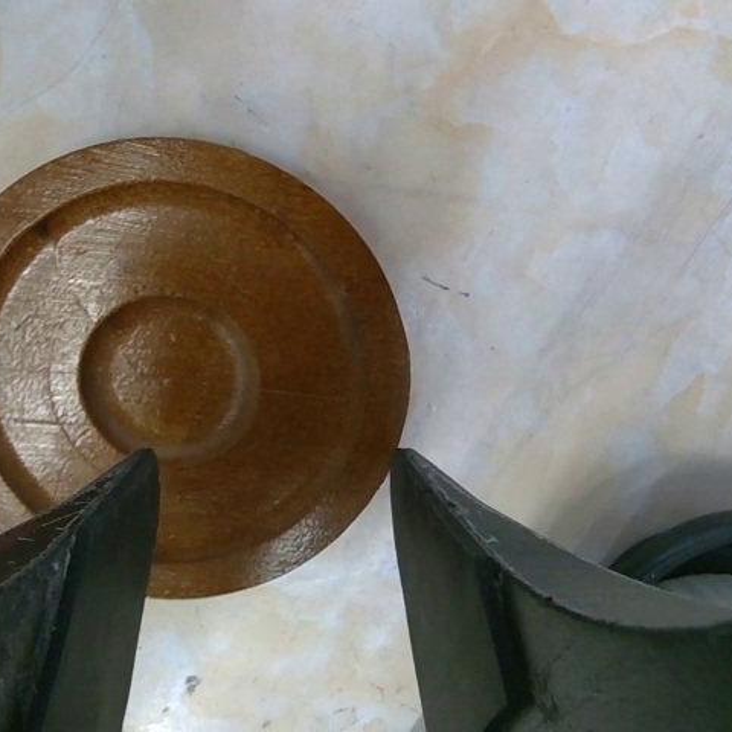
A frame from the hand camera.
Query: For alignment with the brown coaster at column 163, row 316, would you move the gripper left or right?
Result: left
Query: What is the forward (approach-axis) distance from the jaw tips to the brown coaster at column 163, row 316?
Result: 2.7 cm
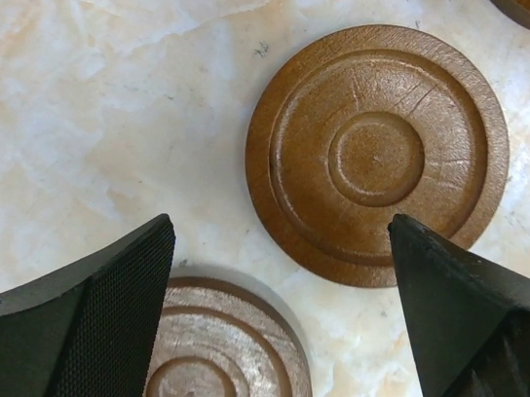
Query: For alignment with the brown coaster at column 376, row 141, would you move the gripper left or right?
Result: right
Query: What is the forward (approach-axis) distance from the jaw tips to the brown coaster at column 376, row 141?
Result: 4.4 cm
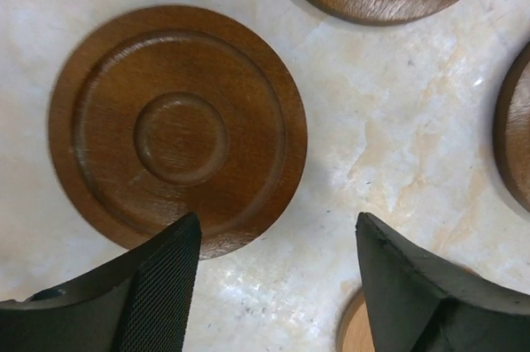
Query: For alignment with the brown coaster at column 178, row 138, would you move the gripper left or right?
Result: left
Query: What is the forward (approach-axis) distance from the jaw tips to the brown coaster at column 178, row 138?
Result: 3.8 cm
